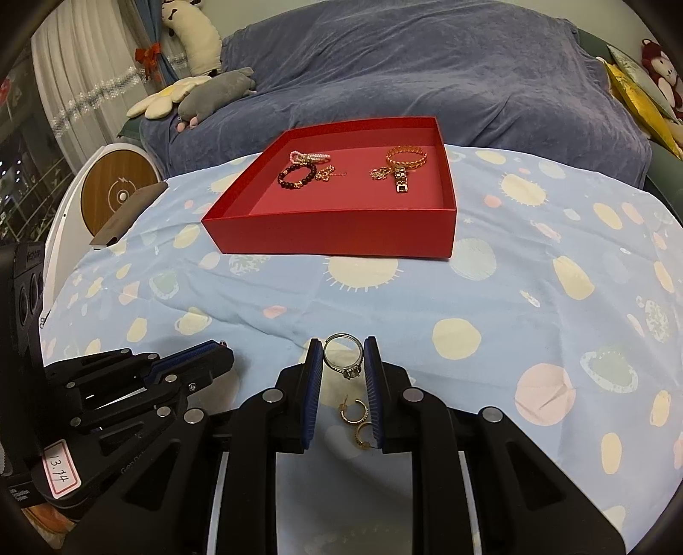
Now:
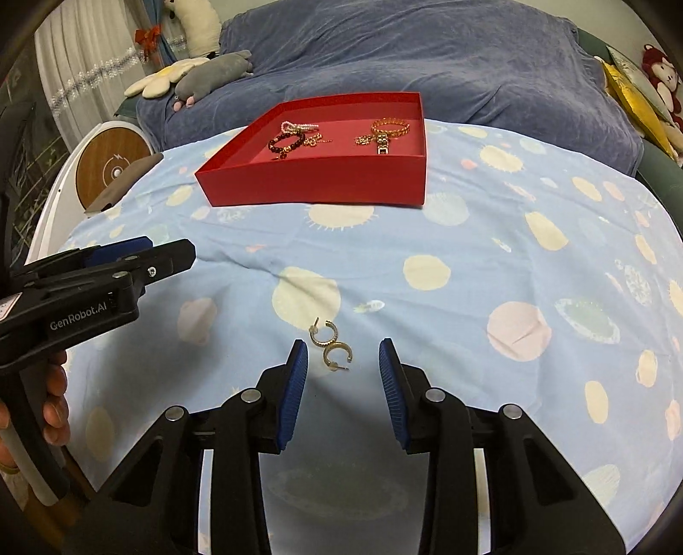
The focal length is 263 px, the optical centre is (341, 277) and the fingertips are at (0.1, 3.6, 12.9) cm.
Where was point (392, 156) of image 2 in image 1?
[419, 208]
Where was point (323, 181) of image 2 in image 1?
[343, 234]
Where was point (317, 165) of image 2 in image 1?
[334, 215]
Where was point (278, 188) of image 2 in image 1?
[293, 237]
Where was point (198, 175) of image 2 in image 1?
[204, 222]
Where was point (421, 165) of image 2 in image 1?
[450, 218]
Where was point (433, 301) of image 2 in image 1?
[464, 372]
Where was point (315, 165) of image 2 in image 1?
[332, 216]
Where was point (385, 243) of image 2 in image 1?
[413, 306]
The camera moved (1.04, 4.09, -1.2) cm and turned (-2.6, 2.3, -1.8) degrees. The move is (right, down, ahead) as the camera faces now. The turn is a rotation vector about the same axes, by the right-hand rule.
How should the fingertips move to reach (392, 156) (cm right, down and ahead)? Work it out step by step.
Match in image 1: (419, 208)
Lens distortion: too large to triangulate
Depth: about 18.9 cm
Right of the camera: about 4.0 cm
Down from the camera: about -9.5 cm
Offset = (right, down, depth) - fingertips = (4.0, -9.5, 18.9) - (0.1, 3.6, 12.9) = (3.9, -13.1, 6.0) cm
Would closing now pinch that exact spot? no
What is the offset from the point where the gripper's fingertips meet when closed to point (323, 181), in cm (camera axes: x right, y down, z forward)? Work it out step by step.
Match in image 1: (343, 234)
Lens distortion: too large to triangulate
Depth: about 22.5 cm
Right of the camera: about -1.6 cm
Down from the camera: about -8.6 cm
Offset = (right, down, depth) - fingertips = (-1.6, -8.6, 22.5) - (0.1, 3.6, 12.9) = (-1.7, -12.2, 9.6) cm
Would closing now pinch that exact spot? no
